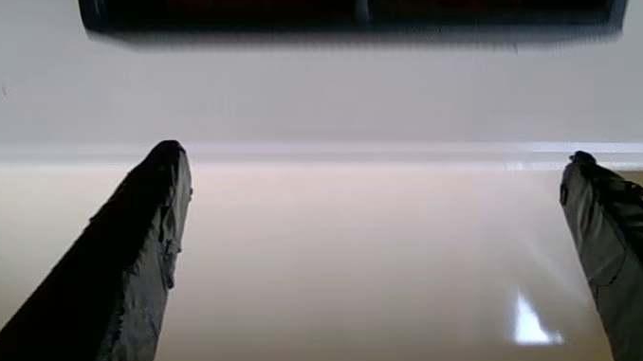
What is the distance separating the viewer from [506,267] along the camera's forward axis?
382mm

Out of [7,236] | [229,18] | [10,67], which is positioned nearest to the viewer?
[229,18]

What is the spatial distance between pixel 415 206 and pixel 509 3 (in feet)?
0.537

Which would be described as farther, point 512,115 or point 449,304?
point 449,304

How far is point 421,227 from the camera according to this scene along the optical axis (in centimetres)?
37.3

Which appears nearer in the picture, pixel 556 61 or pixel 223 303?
pixel 556 61

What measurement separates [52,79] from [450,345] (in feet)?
0.944

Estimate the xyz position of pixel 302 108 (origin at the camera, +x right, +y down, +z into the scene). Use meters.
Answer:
(-0.007, -0.027, 0.232)

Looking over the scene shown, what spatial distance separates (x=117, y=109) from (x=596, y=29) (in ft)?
0.541

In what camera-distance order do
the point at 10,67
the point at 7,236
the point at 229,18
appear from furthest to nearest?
the point at 7,236 > the point at 10,67 > the point at 229,18

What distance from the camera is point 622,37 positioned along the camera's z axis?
0.769 ft

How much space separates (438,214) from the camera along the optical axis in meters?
0.371

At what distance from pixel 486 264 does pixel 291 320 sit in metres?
0.127

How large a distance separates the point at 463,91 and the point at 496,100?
0.014 metres

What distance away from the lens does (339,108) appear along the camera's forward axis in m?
0.233

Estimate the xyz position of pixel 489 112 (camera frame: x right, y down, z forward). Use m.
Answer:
(0.064, -0.026, 0.236)

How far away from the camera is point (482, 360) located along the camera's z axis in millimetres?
398

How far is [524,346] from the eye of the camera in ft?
1.300

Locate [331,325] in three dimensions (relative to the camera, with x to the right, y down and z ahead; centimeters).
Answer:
(0.6, 9.2, 38.8)

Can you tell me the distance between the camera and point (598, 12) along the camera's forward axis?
0.181 meters

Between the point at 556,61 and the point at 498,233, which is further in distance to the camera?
the point at 498,233

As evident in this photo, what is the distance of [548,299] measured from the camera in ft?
1.274

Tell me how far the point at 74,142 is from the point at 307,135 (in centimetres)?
8.8
